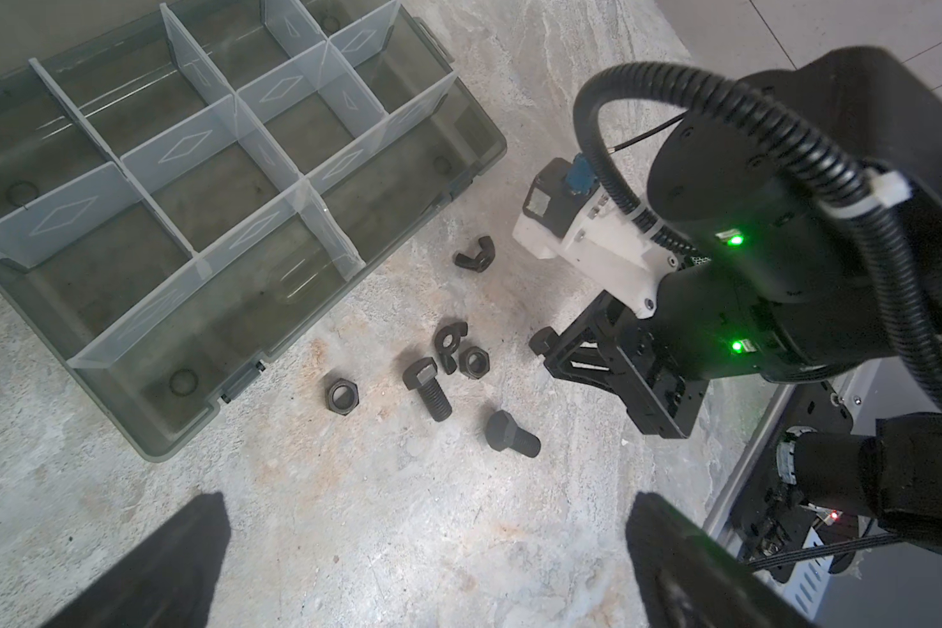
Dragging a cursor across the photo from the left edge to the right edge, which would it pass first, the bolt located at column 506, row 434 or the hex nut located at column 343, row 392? the hex nut
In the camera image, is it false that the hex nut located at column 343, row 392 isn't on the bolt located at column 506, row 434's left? yes
